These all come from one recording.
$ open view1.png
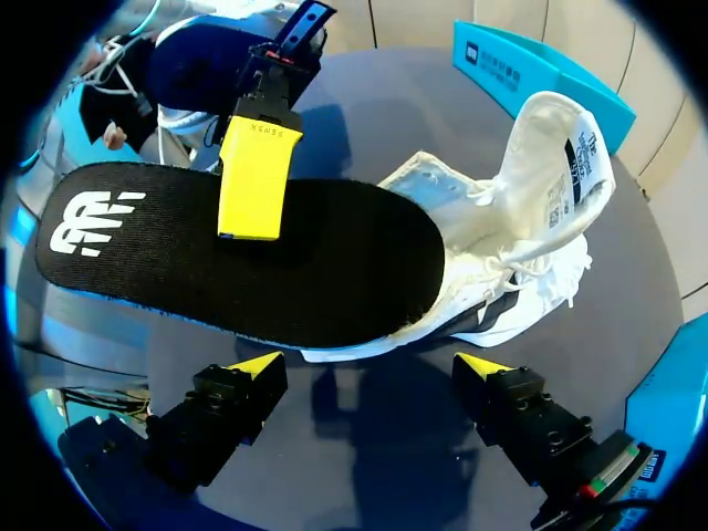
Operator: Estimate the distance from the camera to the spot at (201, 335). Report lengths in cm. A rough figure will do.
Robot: About 21 centimetres
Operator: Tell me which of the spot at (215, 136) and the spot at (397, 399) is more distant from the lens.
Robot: The spot at (397, 399)
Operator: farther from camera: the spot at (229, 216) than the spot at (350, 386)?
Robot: No
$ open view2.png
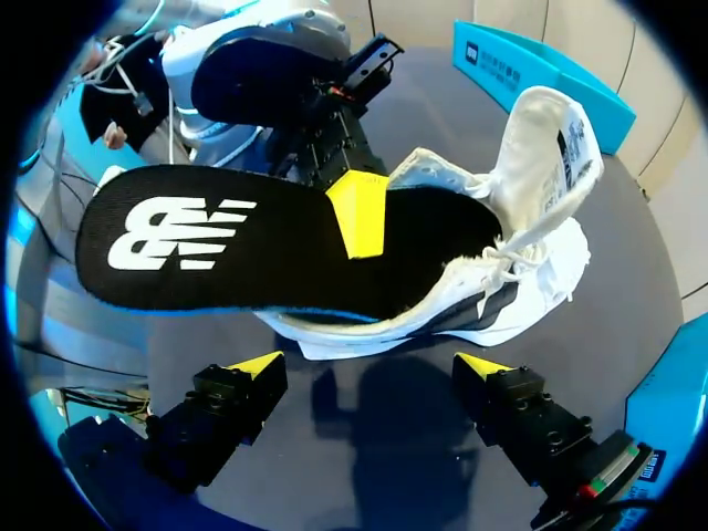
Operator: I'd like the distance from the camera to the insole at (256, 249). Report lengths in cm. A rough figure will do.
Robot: About 8 centimetres
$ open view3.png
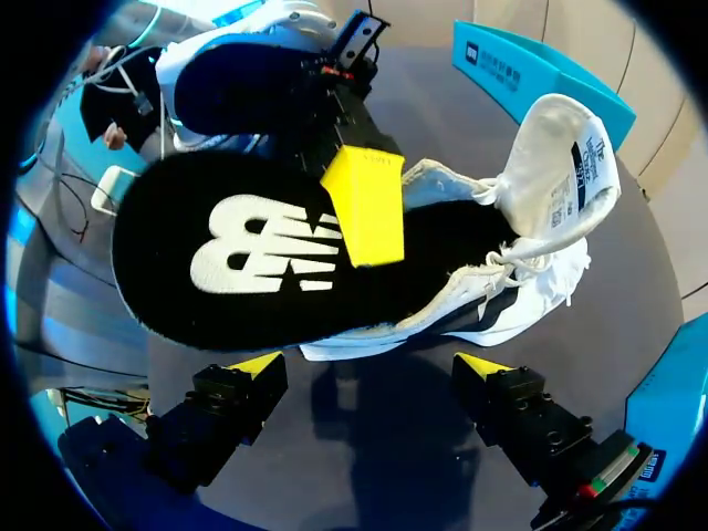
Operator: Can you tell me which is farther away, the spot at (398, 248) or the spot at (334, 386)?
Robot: The spot at (334, 386)
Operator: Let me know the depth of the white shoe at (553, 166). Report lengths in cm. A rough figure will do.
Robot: About 8 centimetres
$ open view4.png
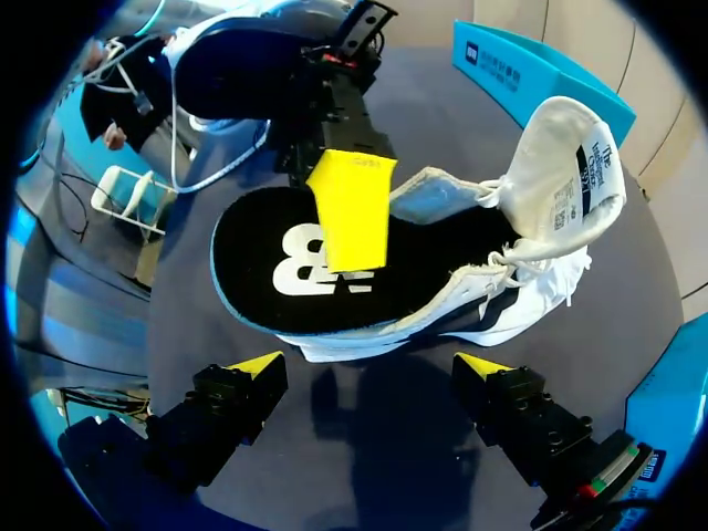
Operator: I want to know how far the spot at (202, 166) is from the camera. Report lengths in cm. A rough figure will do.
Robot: About 33 centimetres
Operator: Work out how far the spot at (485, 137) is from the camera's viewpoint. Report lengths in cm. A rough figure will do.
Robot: About 27 centimetres
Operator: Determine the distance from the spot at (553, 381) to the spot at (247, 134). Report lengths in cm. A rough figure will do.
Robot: About 59 centimetres
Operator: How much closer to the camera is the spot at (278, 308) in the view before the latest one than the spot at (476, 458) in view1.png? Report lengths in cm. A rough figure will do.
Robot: 7 centimetres
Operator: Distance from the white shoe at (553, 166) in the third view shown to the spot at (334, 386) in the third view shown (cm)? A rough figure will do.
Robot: About 22 centimetres
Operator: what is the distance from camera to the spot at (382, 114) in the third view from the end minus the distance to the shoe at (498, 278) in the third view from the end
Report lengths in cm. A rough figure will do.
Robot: About 21 centimetres
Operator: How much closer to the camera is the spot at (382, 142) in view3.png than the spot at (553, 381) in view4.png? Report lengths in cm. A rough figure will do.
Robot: 7 centimetres
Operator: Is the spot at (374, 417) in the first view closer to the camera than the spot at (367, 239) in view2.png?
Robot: No
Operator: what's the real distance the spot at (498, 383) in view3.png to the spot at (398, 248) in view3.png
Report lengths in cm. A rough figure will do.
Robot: About 6 centimetres
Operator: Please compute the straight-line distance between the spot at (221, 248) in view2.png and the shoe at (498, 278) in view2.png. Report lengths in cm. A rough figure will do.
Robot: About 12 centimetres
